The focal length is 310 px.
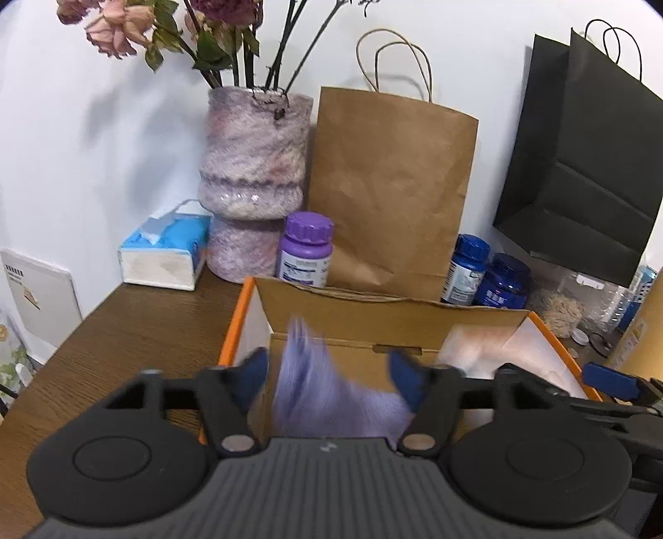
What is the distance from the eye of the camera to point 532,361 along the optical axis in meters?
0.292

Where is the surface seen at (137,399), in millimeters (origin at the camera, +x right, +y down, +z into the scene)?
(-60, 38, 77)

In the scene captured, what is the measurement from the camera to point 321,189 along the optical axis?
0.385 metres

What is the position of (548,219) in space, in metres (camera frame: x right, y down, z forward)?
(0.273, -0.072, 0.313)

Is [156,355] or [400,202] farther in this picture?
[400,202]

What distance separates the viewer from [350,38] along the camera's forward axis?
0.328 metres

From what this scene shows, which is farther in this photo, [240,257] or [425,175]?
[240,257]

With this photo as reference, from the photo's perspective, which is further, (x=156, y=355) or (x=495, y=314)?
(x=495, y=314)

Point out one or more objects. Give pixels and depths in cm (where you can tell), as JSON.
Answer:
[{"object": "lilac knitted pouch", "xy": [332, 394]}, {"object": "orange-edged cardboard box", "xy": [390, 319], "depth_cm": 30.9}]

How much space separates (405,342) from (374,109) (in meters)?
0.269

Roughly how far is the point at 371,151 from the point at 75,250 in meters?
0.655

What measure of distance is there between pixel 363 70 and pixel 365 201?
7.41 inches

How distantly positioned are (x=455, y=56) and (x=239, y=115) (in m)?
0.308

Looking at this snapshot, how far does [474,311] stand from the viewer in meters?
0.309

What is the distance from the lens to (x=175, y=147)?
41.9 cm

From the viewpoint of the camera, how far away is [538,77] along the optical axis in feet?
0.948

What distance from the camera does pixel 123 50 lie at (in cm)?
18.1

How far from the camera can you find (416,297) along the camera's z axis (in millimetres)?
411
